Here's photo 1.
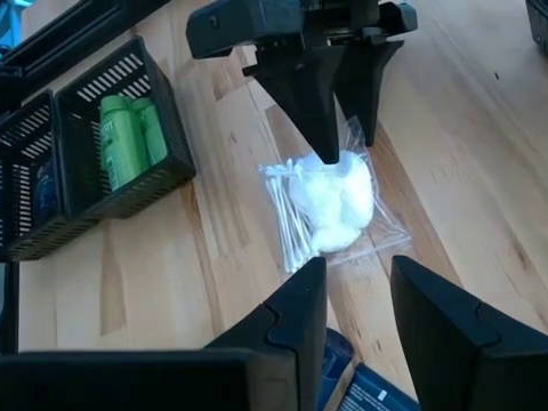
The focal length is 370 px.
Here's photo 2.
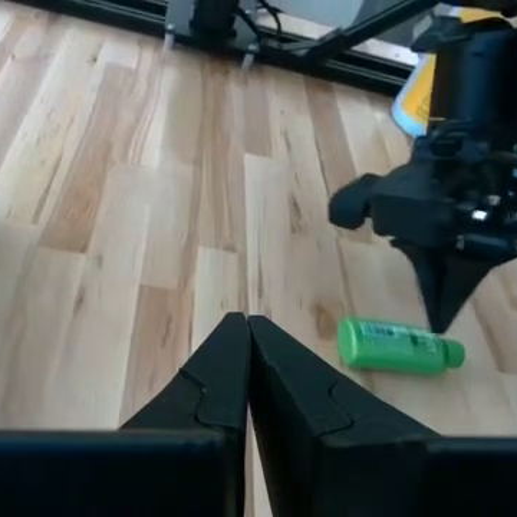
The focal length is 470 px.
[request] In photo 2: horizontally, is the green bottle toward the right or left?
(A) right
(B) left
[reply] (A)
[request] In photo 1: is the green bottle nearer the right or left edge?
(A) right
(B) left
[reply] (B)
